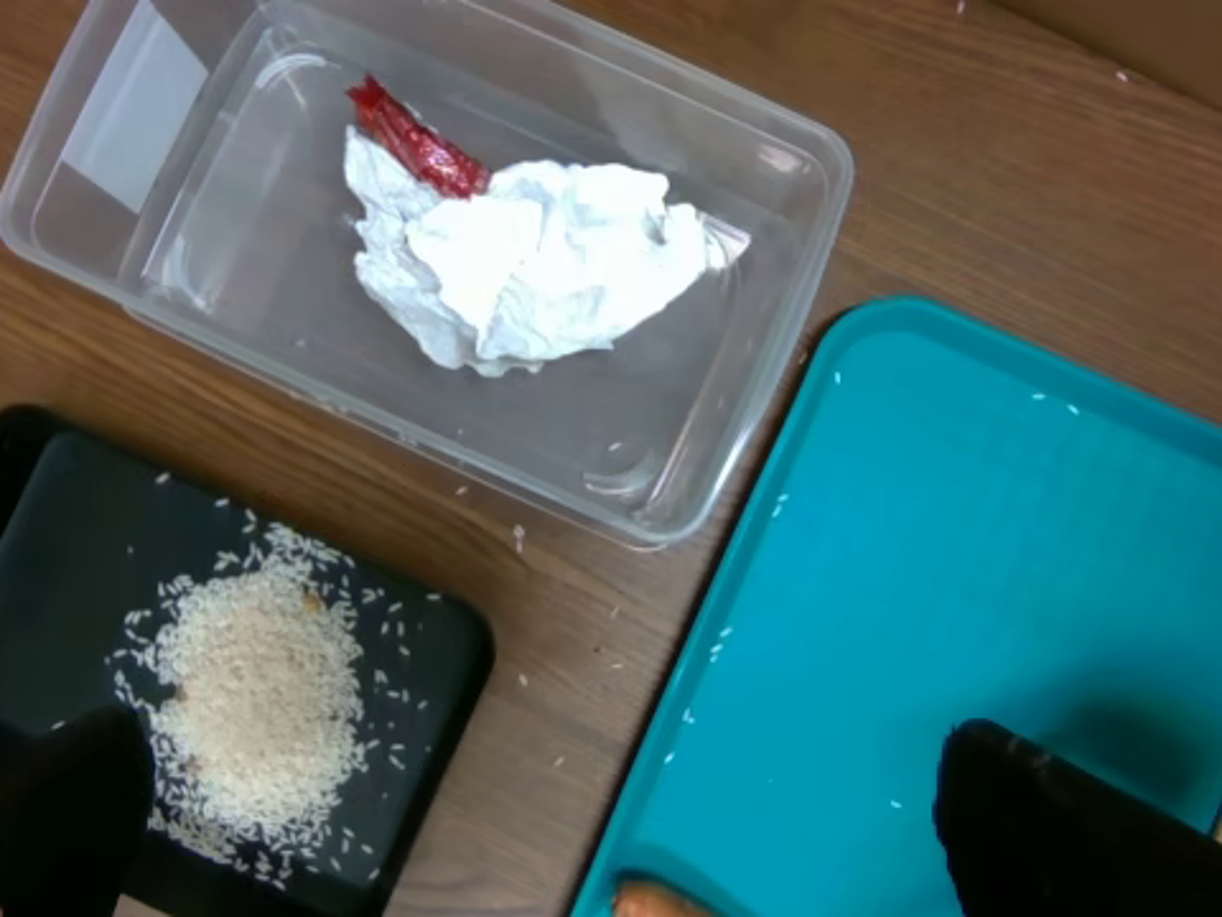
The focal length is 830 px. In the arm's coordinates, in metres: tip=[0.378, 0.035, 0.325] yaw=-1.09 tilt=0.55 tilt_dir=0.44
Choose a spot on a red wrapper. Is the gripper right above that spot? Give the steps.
Red wrapper: at (411, 136)
Spot straight below the gripper: (526, 583)
Gap right in the picture ≈ -0.059 m
Gap up in the picture ≈ 0.216 m
Picture right, in the arm's axes = (cos(yaw), sin(yaw)) = (cos(-1.09), sin(-1.09)) = (0.462, -0.887)
Picture up, in the arm's axes = (-sin(yaw), cos(yaw)) = (0.887, 0.462)
Move = gap right × picture right + gap up × picture up = -0.059 × (0.462, -0.887) + 0.216 × (0.887, 0.462) = (0.164, 0.152) m
New position = tip + move = (0.378, 0.035) + (0.164, 0.152) = (0.542, 0.187) m
Length of the move = √(0.164² + 0.152²) = 0.224 m
Lined up (within 0.02 m)? 0.224 ≥ 0.02, so no
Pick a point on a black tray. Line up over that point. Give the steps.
Black tray: at (11, 561)
Spot straight below the gripper: (526, 583)
Gap right in the picture ≈ -0.266 m
Gap up in the picture ≈ 0.008 m
Picture right, in the arm's axes = (cos(yaw), sin(yaw)) = (cos(-1.09), sin(-1.09)) = (0.462, -0.887)
Picture up, in the arm's axes = (-sin(yaw), cos(yaw)) = (0.887, 0.462)
Move = gap right × picture right + gap up × picture up = -0.266 × (0.462, -0.887) + 0.008 × (0.887, 0.462) = (-0.116, 0.240) m
New position = tip + move = (0.378, 0.035) + (-0.116, 0.240) = (0.262, 0.275) m
Length of the move = √((-0.116)² + 0.240²) = 0.267 m
Lined up already (within 0.02 m)? 0.267 ≥ 0.02, so no
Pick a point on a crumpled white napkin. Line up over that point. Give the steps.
Crumpled white napkin: at (533, 255)
Spot straight below the gripper: (526, 583)
Gap right in the picture ≈ 0.000 m
Gap up in the picture ≈ 0.157 m
Picture right, in the arm's axes = (cos(yaw), sin(yaw)) = (cos(-1.09), sin(-1.09)) = (0.462, -0.887)
Picture up, in the arm's axes = (-sin(yaw), cos(yaw)) = (0.887, 0.462)
Move = gap right × picture right + gap up × picture up = 0.000 × (0.462, -0.887) + 0.157 × (0.887, 0.462) = (0.139, 0.073) m
New position = tip + move = (0.378, 0.035) + (0.139, 0.073) = (0.517, 0.108) m
Length of the move = √(0.139² + 0.073²) = 0.157 m
Lined up already (within 0.02 m)? 0.157 ≥ 0.02, so no
